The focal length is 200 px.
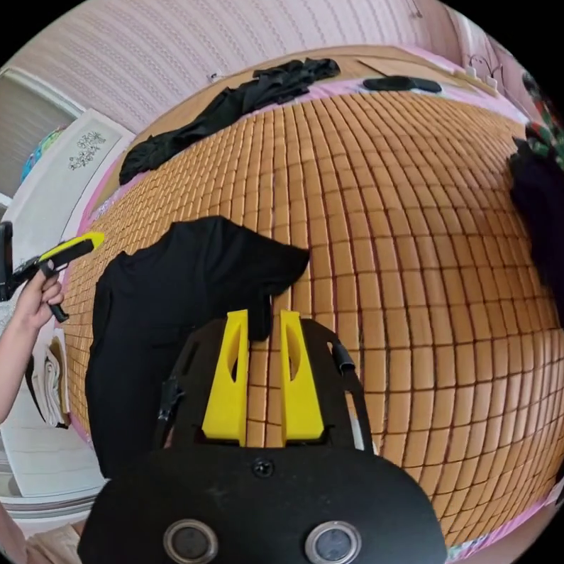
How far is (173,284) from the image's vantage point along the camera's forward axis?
10.94 inches

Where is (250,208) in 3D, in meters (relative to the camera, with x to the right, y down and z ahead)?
(-0.043, -0.105, 0.275)

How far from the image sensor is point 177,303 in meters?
0.262

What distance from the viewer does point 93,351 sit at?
0.295m

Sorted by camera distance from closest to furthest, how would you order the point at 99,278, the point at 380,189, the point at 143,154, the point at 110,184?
the point at 380,189
the point at 99,278
the point at 143,154
the point at 110,184

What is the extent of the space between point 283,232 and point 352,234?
0.269 feet

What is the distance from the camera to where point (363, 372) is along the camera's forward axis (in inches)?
6.16

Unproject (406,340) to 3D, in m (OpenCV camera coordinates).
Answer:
(0.113, 0.048, 0.153)

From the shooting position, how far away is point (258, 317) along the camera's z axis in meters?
0.209

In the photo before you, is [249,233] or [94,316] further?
[94,316]

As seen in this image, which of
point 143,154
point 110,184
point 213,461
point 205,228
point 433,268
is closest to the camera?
point 213,461

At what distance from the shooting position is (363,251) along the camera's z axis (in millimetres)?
198

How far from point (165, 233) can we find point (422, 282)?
395 millimetres

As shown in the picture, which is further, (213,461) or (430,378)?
(430,378)

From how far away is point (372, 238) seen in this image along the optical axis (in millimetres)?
199

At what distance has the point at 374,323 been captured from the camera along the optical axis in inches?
6.65

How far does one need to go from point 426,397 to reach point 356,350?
0.260 ft

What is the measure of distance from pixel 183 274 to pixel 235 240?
9.7 cm

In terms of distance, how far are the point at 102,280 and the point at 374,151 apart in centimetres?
59.9

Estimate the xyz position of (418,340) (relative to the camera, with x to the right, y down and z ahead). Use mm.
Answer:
(123, 48, 149)

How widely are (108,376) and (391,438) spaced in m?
0.445

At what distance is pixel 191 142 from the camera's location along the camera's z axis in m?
0.473
